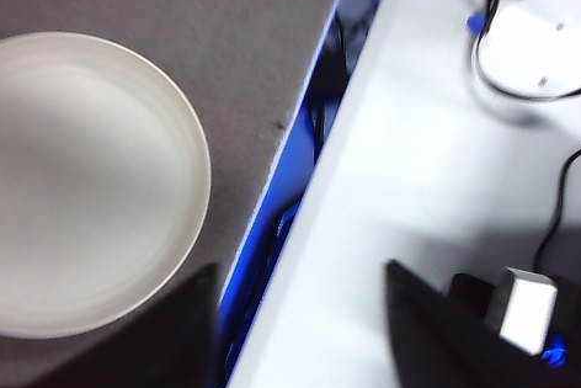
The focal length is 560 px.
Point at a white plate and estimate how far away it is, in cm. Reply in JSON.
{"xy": [56, 166], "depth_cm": 38.0}
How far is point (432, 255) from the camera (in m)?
0.407
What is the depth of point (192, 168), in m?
0.387
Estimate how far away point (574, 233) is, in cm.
42.3
